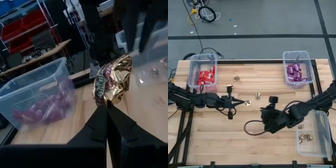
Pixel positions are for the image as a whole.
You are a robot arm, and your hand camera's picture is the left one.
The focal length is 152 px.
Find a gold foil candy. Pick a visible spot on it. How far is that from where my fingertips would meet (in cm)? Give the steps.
Where the fingertips would meet: at (103, 111), depth ≈ 11.0 cm
Gold foil candy: at (113, 81), depth ≈ 11.4 cm
Ahead = object depth - fingertip depth = 11.4 - 11.0 = 0.4 cm
Right of the fingertips ≈ 0.8 cm
Down from the fingertips ≈ -2.2 cm
Distance = sqrt(ahead^2 + right^2 + down^2) = sqrt(0.4^2 + 0.8^2 + (-2.2)^2) = 2.4 cm
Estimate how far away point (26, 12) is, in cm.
333.2
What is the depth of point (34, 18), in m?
3.33
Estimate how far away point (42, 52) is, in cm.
260.1
